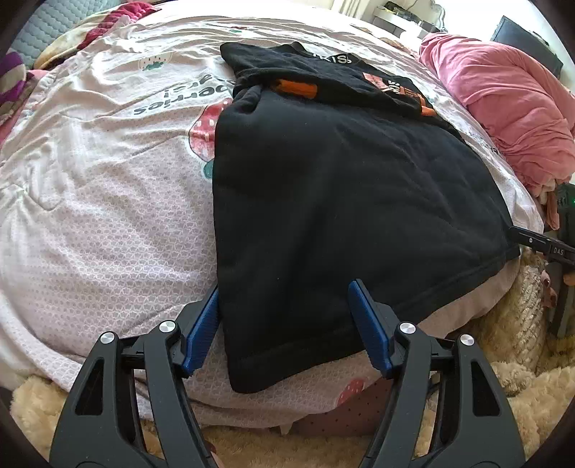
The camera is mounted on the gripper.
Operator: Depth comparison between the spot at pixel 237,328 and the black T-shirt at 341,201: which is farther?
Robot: the black T-shirt at 341,201
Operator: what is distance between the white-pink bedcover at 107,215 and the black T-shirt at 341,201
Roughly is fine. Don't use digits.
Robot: six inches
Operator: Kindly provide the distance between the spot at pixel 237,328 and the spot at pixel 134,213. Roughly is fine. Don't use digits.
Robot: four inches
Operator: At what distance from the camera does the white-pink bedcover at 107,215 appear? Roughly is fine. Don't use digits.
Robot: four inches
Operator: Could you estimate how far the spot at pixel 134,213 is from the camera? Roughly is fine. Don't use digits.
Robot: five inches
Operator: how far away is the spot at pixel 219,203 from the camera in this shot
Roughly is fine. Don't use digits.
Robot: five inches
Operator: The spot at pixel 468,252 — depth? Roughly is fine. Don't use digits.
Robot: six inches
